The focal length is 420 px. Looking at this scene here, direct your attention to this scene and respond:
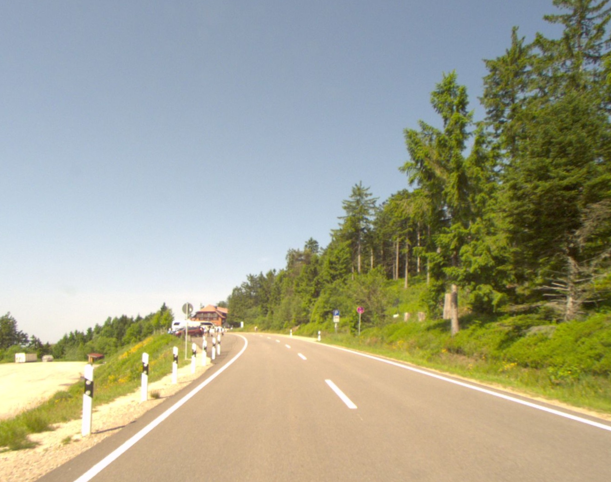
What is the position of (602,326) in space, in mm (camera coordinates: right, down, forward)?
(7539, 2225, 11015)

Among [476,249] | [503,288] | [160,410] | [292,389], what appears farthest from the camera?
[503,288]

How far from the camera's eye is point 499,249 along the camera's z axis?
1680cm

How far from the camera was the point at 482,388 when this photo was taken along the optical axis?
35.4 feet

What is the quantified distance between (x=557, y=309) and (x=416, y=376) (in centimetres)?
489

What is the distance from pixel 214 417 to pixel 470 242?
14.5m

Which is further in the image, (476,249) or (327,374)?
(476,249)

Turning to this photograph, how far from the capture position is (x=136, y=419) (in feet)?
23.9

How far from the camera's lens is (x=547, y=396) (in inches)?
358

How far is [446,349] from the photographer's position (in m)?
18.8

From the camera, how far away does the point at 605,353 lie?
32.3 ft

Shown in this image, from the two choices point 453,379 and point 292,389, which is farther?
point 453,379

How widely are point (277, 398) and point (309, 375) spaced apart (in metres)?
4.34

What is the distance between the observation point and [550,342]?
12801 millimetres

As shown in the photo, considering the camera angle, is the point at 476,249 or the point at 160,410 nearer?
the point at 160,410

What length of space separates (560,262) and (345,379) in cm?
783

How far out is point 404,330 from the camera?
1068 inches

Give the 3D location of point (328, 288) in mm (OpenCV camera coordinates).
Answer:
(4040, 8706, 75817)

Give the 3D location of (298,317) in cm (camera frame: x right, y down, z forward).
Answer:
(-148, 1454, 7863)

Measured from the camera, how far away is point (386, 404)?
8.39m

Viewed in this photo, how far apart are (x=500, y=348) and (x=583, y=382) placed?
4.85 metres

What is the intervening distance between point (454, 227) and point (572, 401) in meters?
11.8

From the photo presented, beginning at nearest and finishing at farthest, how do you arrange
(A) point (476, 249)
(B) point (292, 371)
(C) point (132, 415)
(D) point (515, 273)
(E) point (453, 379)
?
1. (C) point (132, 415)
2. (E) point (453, 379)
3. (B) point (292, 371)
4. (D) point (515, 273)
5. (A) point (476, 249)
